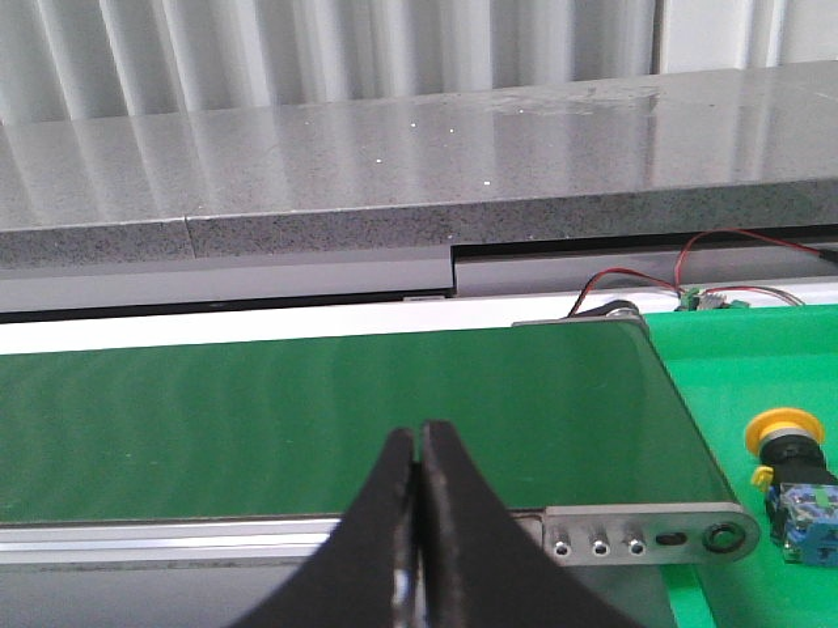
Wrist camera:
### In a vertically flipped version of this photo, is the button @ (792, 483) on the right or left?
Right.

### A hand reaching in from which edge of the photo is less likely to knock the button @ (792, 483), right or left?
Left.

